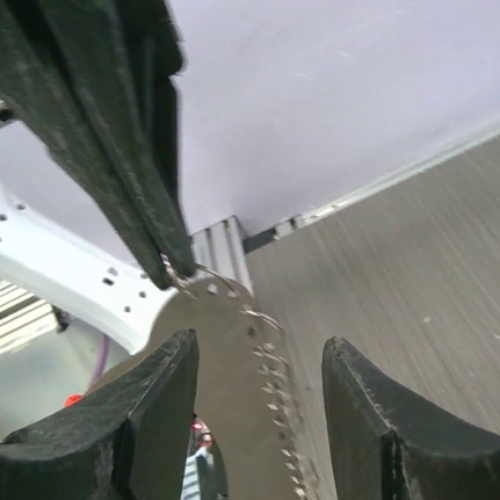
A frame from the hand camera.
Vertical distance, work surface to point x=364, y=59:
13.2 cm
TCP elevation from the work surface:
31.8 cm
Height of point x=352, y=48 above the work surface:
15.2 cm
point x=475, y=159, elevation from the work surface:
0.0 cm
